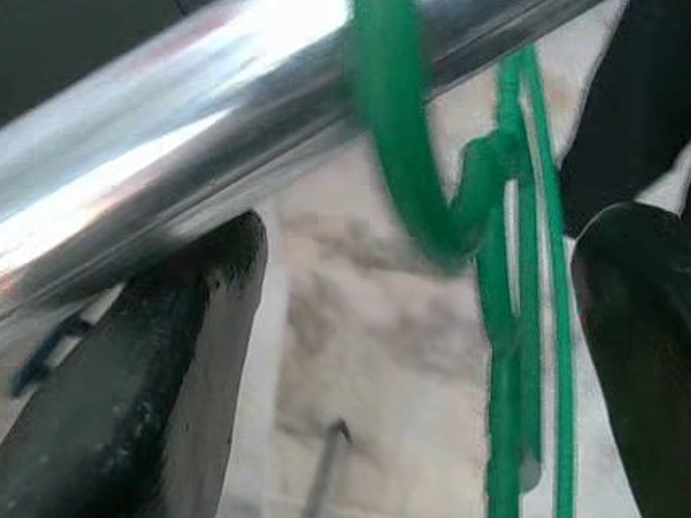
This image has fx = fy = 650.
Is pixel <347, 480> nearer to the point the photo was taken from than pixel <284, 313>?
Yes
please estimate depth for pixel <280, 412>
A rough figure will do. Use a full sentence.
The scene depth at pixel <280, 412> is 0.94 metres.
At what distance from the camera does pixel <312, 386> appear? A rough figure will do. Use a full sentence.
The camera is separated from pixel <312, 386> by 0.94 metres.
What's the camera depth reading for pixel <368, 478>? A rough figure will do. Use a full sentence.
The range from the camera to pixel <368, 478> is 0.86 metres.
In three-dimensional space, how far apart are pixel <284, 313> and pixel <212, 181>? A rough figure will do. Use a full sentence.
The 3D distance between pixel <284, 313> and pixel <212, 181> comes to 0.94 metres.
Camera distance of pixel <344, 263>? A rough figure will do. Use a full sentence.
Pixel <344, 263> has a depth from the camera of 1.01 metres.
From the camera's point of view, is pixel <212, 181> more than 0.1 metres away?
No
